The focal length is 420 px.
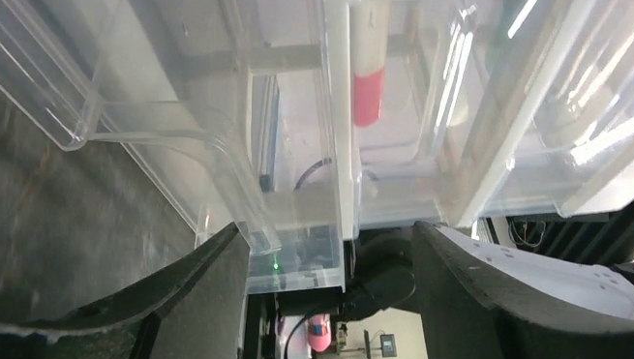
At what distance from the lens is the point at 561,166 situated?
17.3 centimetres

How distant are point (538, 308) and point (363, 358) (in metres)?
4.212

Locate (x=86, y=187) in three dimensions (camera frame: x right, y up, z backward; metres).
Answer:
(-0.064, -0.002, -0.119)

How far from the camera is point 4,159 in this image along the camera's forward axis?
90 mm

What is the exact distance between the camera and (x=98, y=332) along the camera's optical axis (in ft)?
0.182

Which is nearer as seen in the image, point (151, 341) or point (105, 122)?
point (151, 341)

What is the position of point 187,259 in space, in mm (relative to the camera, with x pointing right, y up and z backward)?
(-33, -20, -108)

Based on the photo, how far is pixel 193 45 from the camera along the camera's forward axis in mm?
111

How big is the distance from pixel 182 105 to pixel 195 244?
0.099 meters

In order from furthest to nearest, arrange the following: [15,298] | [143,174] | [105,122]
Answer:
[143,174] > [105,122] > [15,298]

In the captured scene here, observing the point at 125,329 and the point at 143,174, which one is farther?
the point at 143,174

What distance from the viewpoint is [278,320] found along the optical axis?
0.353 m

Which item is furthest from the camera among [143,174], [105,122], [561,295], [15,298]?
[561,295]

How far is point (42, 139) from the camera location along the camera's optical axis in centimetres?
10.2

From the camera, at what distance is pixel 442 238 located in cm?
12.0

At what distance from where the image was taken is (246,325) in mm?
302

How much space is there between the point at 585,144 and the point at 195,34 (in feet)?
0.488

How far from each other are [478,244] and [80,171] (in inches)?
12.50

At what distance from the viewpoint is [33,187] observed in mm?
98

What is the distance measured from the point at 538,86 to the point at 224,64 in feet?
0.303

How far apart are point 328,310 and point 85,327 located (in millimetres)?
294

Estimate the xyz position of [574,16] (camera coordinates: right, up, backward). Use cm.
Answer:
(6.6, 4.2, -10.4)

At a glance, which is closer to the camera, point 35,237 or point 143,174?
point 35,237
